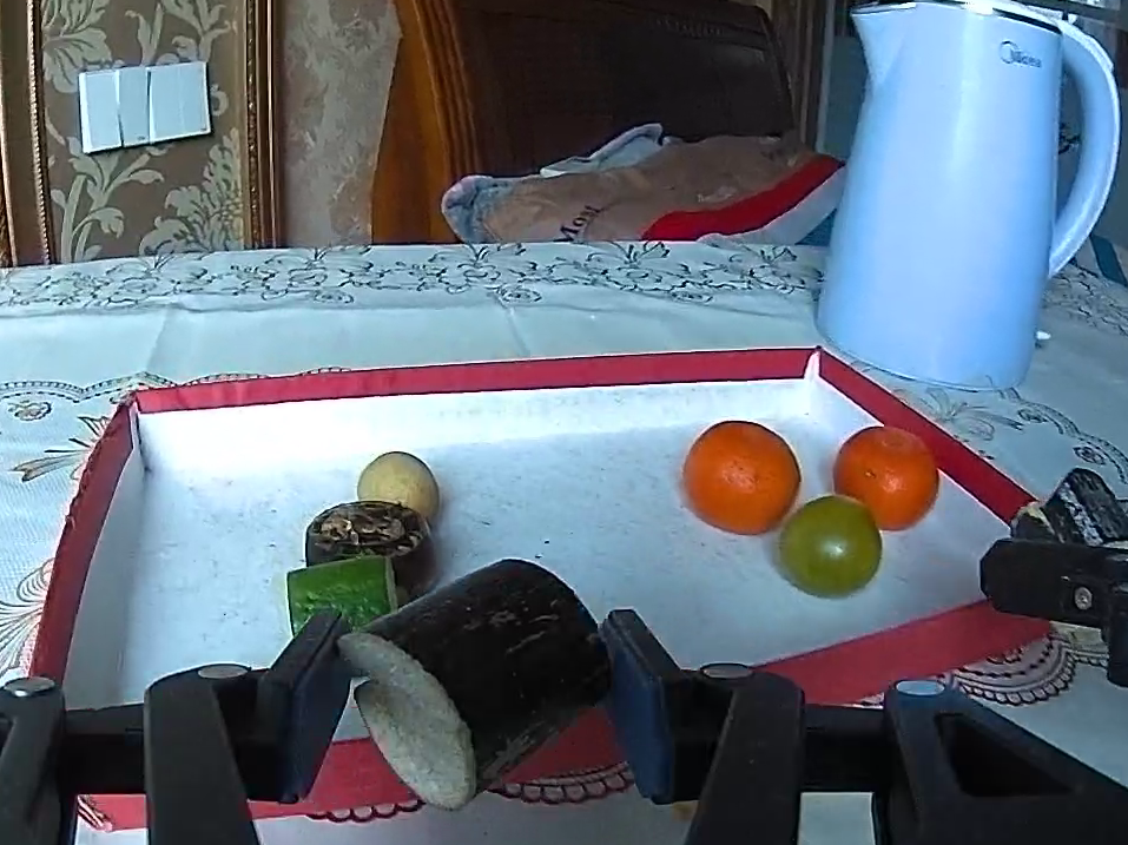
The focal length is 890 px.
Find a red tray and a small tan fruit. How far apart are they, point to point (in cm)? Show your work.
Red tray: pixel (94, 506), depth ≈ 26.7 cm
Small tan fruit: pixel (397, 482), depth ≈ 29.8 cm
Gap in the image plane ≈ 9.7 cm
Depth gap = 29.8 − 26.7 = 3.1 cm
Total distance = √(gap in the image plane² + depth gap²) = √(9.7² + 3.1²) = 10.2 cm
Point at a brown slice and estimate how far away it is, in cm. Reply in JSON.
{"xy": [368, 532], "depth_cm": 26.6}
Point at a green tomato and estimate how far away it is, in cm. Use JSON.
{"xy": [830, 541], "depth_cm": 26.4}
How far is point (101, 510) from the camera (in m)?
0.271
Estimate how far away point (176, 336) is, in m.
0.476
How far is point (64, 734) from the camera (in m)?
0.089
